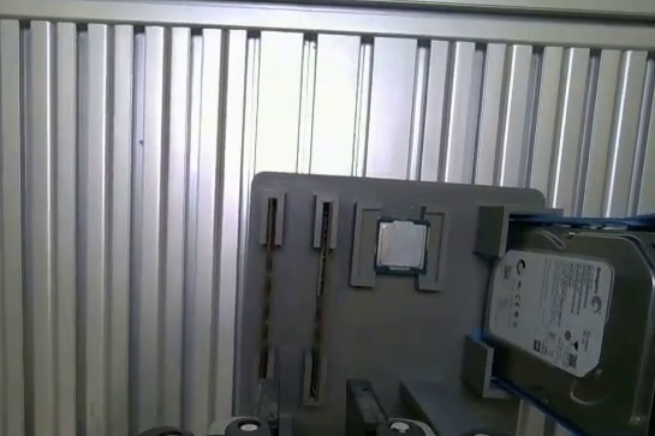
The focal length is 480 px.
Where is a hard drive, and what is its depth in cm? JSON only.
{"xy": [566, 310], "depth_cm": 24.4}
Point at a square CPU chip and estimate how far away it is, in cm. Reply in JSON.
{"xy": [402, 245], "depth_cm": 32.0}
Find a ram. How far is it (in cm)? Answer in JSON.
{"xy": [320, 303], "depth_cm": 33.4}
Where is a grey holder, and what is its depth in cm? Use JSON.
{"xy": [398, 339], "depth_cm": 34.0}
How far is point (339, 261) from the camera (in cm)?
33.2
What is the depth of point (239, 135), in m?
0.332
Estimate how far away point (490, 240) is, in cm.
30.8
